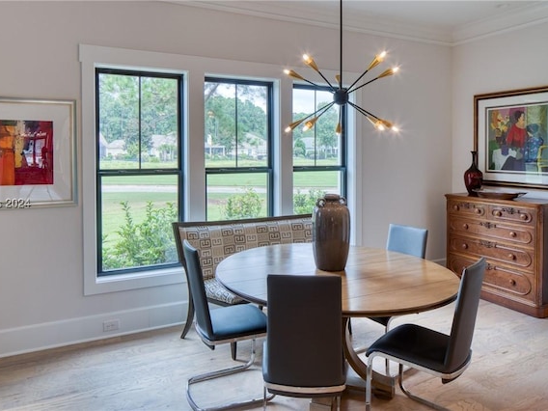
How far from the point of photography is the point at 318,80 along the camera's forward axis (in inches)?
178

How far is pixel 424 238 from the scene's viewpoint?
127 inches

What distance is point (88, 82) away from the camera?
3.47 m

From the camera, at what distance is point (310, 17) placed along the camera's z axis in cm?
440

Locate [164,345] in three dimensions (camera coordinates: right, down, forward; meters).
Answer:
(-0.85, 1.09, 3.48)

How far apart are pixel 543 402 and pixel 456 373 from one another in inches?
38.3

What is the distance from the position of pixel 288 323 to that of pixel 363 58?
356 centimetres

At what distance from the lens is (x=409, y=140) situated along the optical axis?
5108 mm

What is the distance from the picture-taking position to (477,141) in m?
5.12

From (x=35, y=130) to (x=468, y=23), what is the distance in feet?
14.7

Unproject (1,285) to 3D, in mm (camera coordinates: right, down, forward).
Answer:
(-1995, 583, 3264)

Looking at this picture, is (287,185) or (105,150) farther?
(287,185)

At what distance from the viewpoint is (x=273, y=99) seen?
14.4ft

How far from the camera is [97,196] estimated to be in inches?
145

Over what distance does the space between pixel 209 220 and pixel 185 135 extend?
0.81 m

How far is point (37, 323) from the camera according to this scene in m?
3.40

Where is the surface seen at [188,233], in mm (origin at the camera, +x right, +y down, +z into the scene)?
(-703, 234, 3702)

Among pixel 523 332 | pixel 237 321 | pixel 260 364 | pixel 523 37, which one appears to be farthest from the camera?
pixel 523 37

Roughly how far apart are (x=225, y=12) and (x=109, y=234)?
2.19m

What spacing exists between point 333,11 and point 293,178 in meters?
1.67

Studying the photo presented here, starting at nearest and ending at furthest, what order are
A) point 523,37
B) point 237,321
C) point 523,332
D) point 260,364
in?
1. point 237,321
2. point 260,364
3. point 523,332
4. point 523,37

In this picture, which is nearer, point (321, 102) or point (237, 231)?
point (237, 231)

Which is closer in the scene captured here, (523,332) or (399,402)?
(399,402)
